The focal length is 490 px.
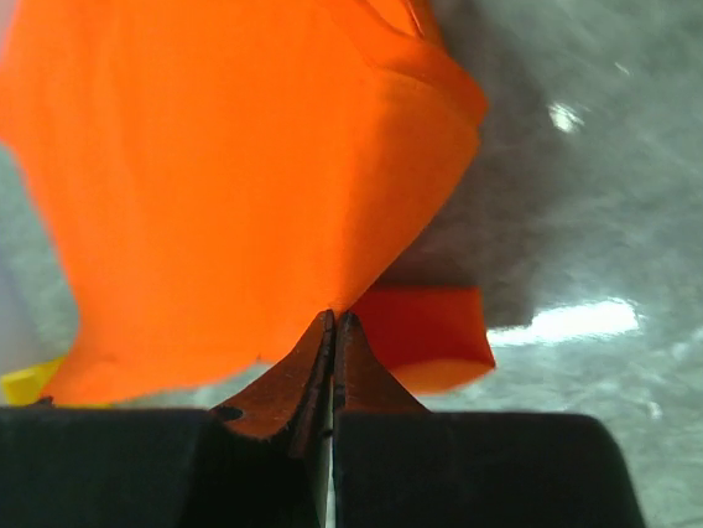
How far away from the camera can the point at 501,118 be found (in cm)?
21.7

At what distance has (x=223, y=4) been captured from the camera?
265 mm

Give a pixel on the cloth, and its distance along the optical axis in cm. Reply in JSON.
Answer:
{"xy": [234, 166], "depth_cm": 30.7}

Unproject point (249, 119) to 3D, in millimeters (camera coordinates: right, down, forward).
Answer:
(-60, -85, 286)

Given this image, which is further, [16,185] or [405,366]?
[16,185]

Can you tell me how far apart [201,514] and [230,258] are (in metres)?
0.315

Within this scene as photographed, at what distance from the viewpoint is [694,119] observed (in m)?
0.174

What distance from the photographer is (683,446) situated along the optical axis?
210 millimetres

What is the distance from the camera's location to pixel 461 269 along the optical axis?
0.835ft

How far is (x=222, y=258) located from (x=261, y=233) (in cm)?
5.3

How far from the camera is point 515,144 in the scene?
0.217 metres

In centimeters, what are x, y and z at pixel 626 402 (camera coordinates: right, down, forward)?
(12.6, 6.3, 22.0)

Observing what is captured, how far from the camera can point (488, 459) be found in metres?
0.032

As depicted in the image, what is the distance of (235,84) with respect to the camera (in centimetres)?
28.1

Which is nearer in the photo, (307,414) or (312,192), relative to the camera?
(307,414)

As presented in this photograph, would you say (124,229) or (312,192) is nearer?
(312,192)

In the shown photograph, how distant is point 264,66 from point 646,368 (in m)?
0.241

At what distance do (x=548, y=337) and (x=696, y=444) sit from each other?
73 millimetres
